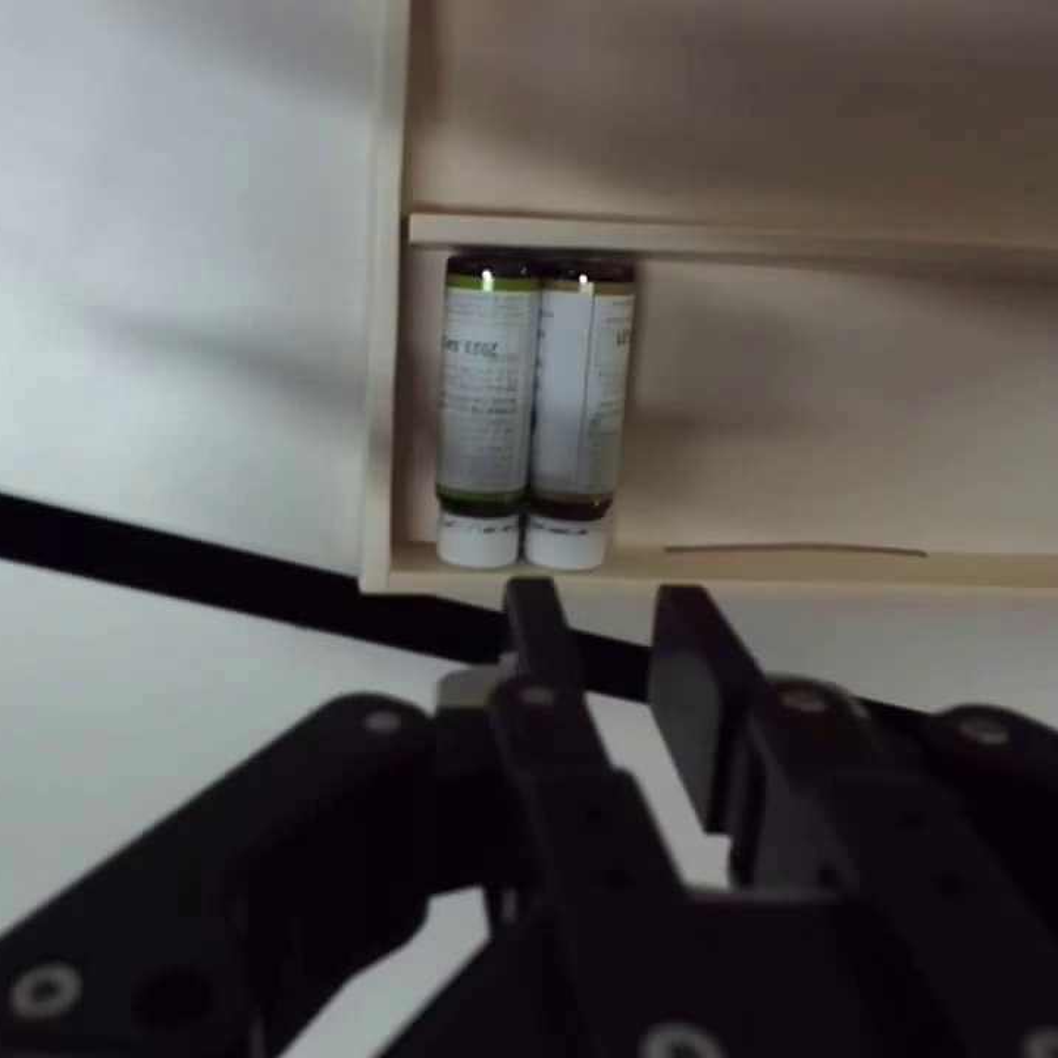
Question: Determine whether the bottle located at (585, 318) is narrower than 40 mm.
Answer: yep

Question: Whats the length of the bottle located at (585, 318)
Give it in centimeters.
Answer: About 8.1 cm, I think.

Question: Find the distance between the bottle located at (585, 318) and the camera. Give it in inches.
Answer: About 10.8 in.

